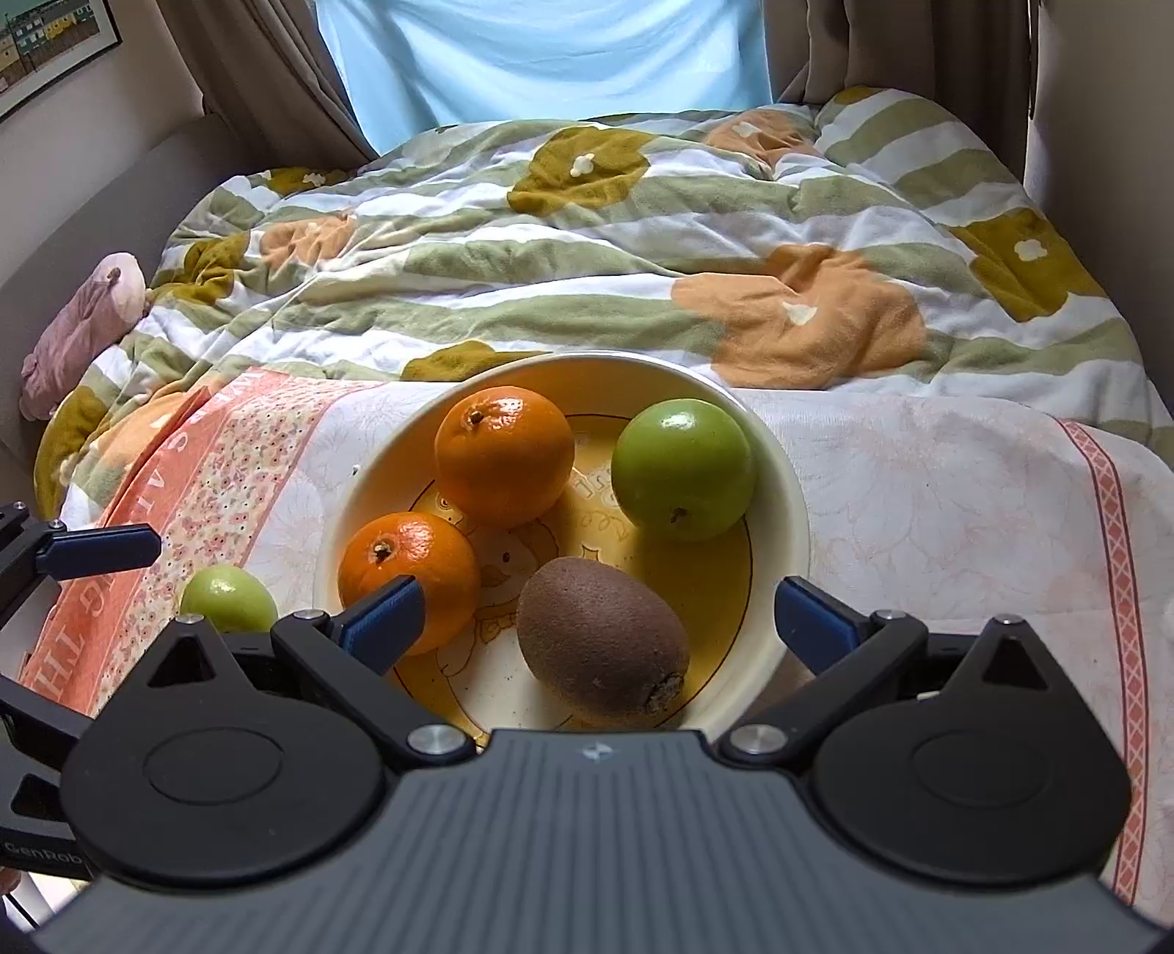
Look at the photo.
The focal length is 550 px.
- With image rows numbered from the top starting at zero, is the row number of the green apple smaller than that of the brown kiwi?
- yes
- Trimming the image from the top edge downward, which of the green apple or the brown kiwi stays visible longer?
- the brown kiwi
